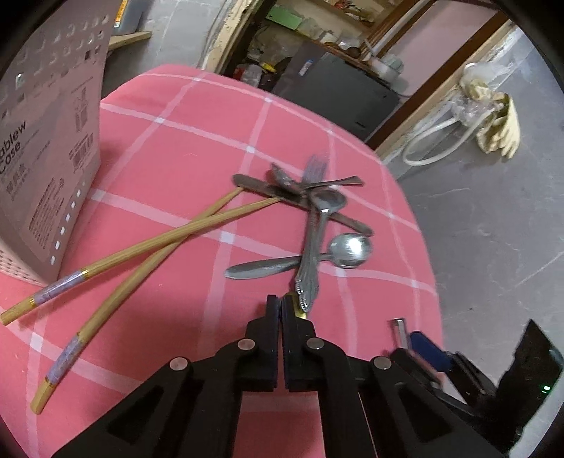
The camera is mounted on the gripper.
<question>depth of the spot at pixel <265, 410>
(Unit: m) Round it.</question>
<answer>0.09 meters.</answer>
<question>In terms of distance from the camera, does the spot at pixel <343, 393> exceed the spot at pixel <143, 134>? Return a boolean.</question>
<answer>False</answer>
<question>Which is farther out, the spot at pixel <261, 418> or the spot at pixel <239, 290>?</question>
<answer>The spot at pixel <239, 290>.</answer>
